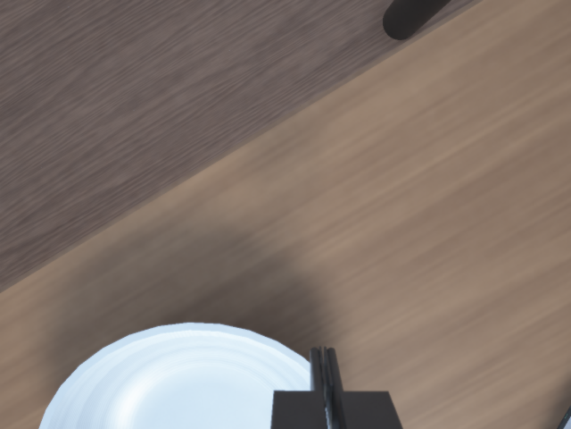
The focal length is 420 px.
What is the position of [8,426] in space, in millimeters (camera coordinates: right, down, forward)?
(-125, 96, 192)

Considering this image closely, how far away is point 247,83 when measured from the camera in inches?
42.48

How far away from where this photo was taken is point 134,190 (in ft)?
3.654

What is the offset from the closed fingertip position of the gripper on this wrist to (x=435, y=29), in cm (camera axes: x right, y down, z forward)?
(4.8, -12.7, 2.3)

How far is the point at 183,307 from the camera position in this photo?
18.5cm

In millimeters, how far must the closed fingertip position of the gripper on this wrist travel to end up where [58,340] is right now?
119

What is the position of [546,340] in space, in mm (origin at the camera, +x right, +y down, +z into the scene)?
(117, 56, 189)

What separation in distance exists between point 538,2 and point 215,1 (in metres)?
1.024

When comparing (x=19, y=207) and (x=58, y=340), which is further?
(x=19, y=207)

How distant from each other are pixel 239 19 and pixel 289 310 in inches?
40.37

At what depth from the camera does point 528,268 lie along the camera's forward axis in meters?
0.185

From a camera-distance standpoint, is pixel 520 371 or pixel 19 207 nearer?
pixel 520 371

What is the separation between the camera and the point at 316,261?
7.19 inches

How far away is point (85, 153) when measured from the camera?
3.602 ft

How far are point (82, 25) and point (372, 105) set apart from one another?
1116 millimetres

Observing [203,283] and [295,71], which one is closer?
[203,283]

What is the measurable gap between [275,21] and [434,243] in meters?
1.010

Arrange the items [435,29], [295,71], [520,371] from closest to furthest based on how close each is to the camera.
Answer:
1. [435,29]
2. [520,371]
3. [295,71]

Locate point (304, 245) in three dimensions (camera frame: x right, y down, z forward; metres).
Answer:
(0.008, 0.013, 0.182)

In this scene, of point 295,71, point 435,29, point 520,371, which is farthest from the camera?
point 295,71

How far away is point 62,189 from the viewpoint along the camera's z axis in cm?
111.0

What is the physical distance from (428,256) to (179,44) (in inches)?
40.89

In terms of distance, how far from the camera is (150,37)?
105.9 cm

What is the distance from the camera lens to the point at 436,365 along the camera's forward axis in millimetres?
190

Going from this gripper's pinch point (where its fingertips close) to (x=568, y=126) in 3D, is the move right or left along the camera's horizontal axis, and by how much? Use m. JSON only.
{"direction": "right", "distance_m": 0.105}

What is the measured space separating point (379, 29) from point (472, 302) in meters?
1.025
